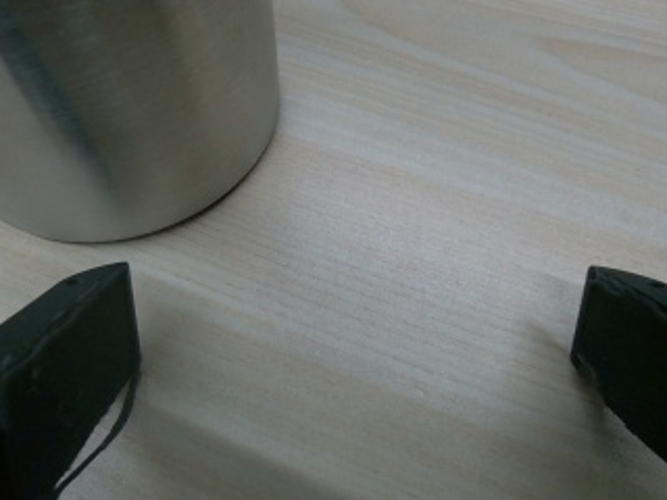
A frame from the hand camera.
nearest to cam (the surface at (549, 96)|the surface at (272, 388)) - The surface at (272, 388)
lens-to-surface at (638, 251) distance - 4 inches
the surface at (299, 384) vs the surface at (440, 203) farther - The surface at (440, 203)
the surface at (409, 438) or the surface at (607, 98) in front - The surface at (409, 438)
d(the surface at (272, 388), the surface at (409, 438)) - 1 inch
